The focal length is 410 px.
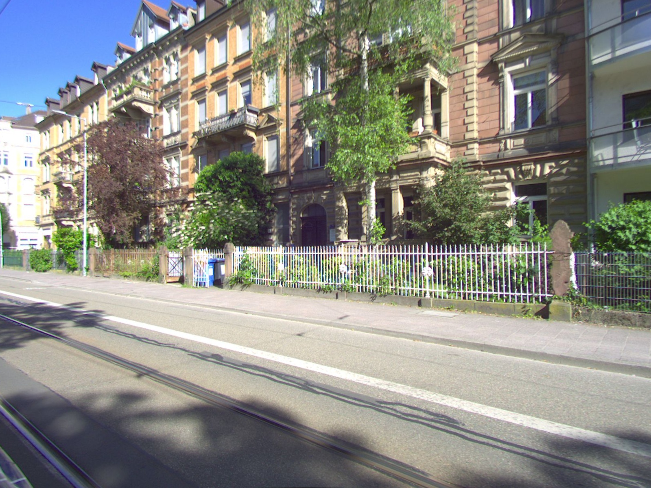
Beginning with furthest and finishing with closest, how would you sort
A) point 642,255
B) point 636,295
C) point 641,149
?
point 641,149 > point 642,255 > point 636,295

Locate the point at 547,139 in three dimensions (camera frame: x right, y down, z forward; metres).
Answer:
(7.14, -3.27, 13.46)

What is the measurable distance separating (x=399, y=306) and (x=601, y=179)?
25.3 feet

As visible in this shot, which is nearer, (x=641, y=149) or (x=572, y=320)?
(x=572, y=320)

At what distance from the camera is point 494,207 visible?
47.7 ft

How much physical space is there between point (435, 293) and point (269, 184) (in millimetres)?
13376

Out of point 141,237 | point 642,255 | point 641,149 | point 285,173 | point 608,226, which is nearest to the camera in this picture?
point 642,255

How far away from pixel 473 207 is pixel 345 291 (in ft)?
15.2

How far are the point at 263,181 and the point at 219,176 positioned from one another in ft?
8.04

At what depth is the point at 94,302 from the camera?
449 inches

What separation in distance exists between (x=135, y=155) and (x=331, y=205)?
1145cm

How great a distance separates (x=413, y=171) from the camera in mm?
14326

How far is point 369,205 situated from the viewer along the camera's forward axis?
1567 cm

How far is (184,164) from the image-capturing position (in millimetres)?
26761

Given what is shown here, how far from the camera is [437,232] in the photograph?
1317 centimetres

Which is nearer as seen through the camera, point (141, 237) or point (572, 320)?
point (572, 320)

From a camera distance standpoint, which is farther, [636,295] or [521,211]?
[521,211]

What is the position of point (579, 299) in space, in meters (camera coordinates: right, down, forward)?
(4.80, 1.01, 7.92)

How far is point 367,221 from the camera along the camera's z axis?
15.6 meters

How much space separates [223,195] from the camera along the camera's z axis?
19.0 metres

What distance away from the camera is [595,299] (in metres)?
7.93

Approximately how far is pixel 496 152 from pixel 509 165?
0.64 m

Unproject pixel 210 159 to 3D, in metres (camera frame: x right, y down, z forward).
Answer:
(-7.12, -5.11, 24.86)
